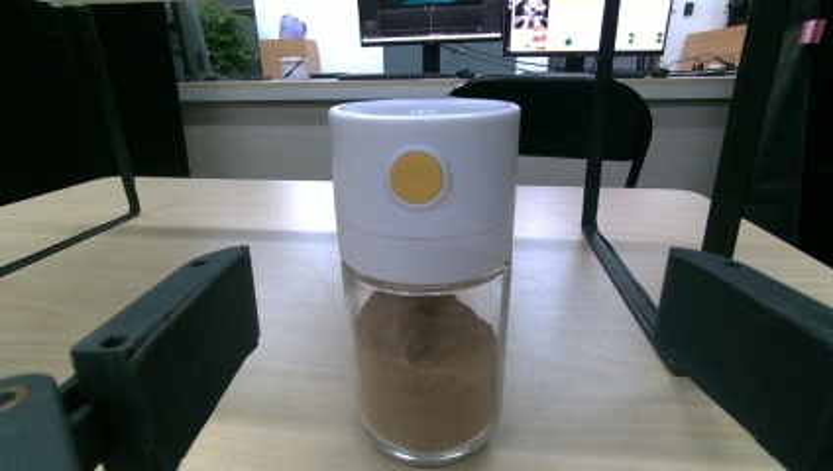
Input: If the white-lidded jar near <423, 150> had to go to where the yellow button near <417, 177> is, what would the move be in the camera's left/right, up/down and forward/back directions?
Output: 0.2cm to the left; 0.7cm down; 0.3cm forward
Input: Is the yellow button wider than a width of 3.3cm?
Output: no
